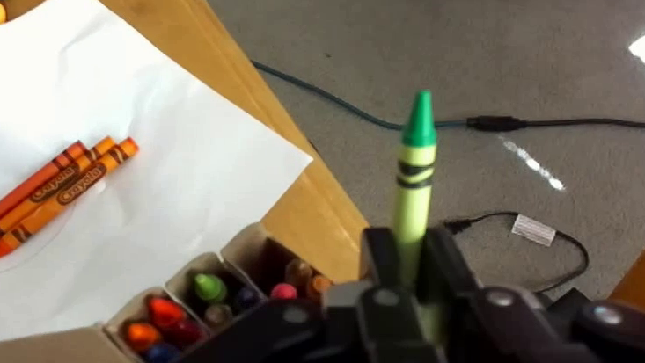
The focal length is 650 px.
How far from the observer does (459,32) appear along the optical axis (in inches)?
51.83

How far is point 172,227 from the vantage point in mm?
296

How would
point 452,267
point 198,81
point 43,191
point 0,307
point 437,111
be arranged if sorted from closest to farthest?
point 452,267, point 0,307, point 43,191, point 198,81, point 437,111

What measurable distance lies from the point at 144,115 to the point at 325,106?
918mm

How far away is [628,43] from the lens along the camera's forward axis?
128.9cm

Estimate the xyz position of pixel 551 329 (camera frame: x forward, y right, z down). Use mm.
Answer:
(117, 41, 26)

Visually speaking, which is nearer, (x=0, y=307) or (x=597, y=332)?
(x=597, y=332)

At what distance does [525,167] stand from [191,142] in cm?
95.4

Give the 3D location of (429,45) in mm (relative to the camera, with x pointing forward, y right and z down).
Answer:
(1305, 211, -270)

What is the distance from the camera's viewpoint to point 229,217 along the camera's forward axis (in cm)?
28.6

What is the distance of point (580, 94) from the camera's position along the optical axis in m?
1.240

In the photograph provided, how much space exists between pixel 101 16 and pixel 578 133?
1017 millimetres

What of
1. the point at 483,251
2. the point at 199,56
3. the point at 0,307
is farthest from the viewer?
the point at 483,251

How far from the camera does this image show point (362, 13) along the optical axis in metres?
1.349

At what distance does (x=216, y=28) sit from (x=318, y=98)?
2.897 feet

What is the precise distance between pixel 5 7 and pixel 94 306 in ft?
0.659

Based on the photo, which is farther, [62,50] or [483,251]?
[483,251]

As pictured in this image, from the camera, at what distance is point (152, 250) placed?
0.292 m

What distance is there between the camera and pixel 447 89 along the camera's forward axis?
1.255 m

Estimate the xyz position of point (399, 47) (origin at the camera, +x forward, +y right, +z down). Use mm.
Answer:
(1305, 152, -267)

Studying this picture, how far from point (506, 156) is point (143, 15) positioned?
3.008 ft

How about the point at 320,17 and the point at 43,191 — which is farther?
the point at 320,17

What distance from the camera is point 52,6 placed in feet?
1.241
